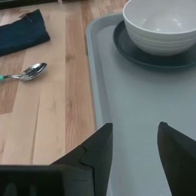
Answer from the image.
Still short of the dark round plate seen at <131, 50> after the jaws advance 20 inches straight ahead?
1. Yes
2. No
2
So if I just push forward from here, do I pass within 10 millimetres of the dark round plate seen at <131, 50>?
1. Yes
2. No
2
